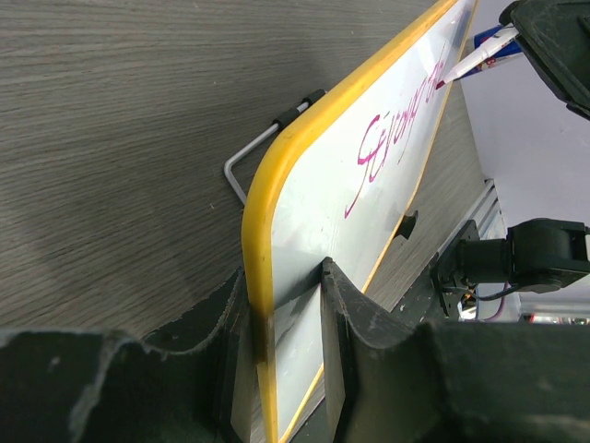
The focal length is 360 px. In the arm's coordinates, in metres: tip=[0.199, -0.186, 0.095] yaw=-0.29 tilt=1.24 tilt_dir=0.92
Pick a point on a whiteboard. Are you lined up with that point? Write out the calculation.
Whiteboard: at (335, 185)
Where the gripper would land if it went straight down: (180, 276)
Error right in the picture: about -0.013 m, after correcting for the viewing angle (in raw pixels, the point is right of the landing spot)
Error up in the picture: about 0.024 m
Picture right, in the arm's axes = (cos(yaw), sin(yaw)) = (cos(-0.29), sin(-0.29)) = (0.958, -0.286)
Picture up, in the arm's axes = (-sin(yaw), cos(yaw)) = (0.286, 0.958)
Move = error right * picture right + error up * picture up = -0.013 * (0.958, -0.286) + 0.024 * (0.286, 0.958) = (-0.006, 0.027) m
New position = tip + move = (0.199, -0.186) + (-0.006, 0.027) = (0.193, -0.159) m
Distance to move = sqrt((-0.006)^2 + 0.027^2) = 0.028 m
Lined up (within 0.02 m)? 0.028 >= 0.02, so no
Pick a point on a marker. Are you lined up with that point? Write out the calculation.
Marker: at (504, 36)
Where the gripper would land if it went straight down: (180, 276)
Error right in the picture: about 0.129 m
Error up in the picture: about 0.148 m
Picture right, in the arm's axes = (cos(yaw), sin(yaw)) = (cos(-0.29), sin(-0.29)) = (0.958, -0.286)
Picture up, in the arm's axes = (-sin(yaw), cos(yaw)) = (0.286, 0.958)
Move = error right * picture right + error up * picture up = 0.129 * (0.958, -0.286) + 0.148 * (0.286, 0.958) = (0.166, 0.105) m
New position = tip + move = (0.199, -0.186) + (0.166, 0.105) = (0.365, -0.081) m
Distance to move = sqrt(0.166^2 + 0.105^2) = 0.196 m
Lined up (within 0.02 m)? 0.196 >= 0.02, so no
